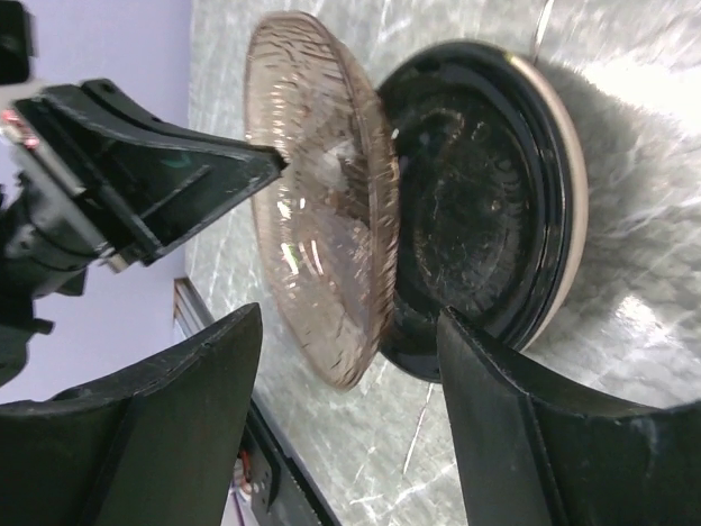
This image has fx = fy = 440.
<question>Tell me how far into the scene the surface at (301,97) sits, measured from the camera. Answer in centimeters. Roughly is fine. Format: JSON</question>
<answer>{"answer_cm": 20}</answer>
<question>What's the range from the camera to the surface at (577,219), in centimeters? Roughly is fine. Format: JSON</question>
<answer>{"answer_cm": 15}</answer>
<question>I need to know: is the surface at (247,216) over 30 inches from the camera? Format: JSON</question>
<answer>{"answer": false}</answer>
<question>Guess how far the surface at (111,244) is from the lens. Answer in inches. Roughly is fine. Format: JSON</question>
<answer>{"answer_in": 9}</answer>
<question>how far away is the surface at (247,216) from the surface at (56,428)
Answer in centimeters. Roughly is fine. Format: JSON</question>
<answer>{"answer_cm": 42}</answer>
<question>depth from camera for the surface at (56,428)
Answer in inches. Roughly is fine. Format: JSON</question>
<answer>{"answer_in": 2}</answer>
